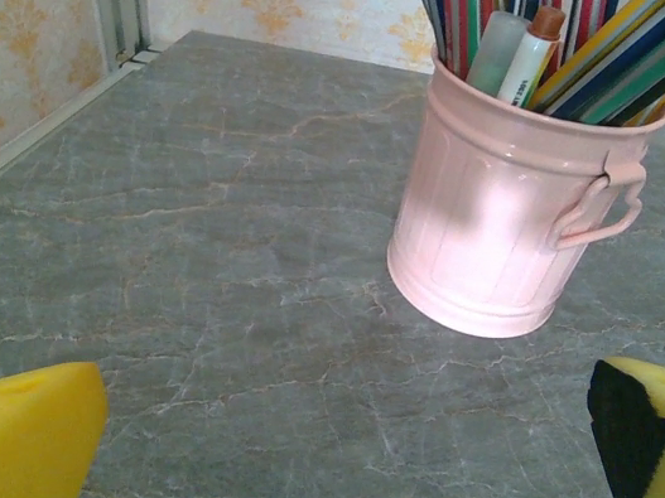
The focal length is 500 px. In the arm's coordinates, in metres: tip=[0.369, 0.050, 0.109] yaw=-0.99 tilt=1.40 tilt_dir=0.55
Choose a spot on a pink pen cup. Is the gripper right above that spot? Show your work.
Pink pen cup: at (514, 213)
Spot straight below the gripper: below the image
Error right in the image ~ 0.071 m
Error up in the image ~ 0.098 m
Image right, in the arm's axes = (cos(yaw), sin(yaw)) = (cos(-0.99), sin(-0.99)) = (0.549, -0.836)
Image up, in the arm's axes = (-sin(yaw), cos(yaw)) = (0.836, 0.549)
Move = error right * image right + error up * image up = 0.071 * (0.549, -0.836) + 0.098 * (0.836, 0.549) = (0.121, -0.006) m
New position = tip + move = (0.369, 0.050) + (0.121, -0.006) = (0.490, 0.044) m
Distance to move = sqrt(0.121**2 + (-0.006)**2) = 0.121 m
Lined up (within 0.02 m)? 0.121 >= 0.02, so no
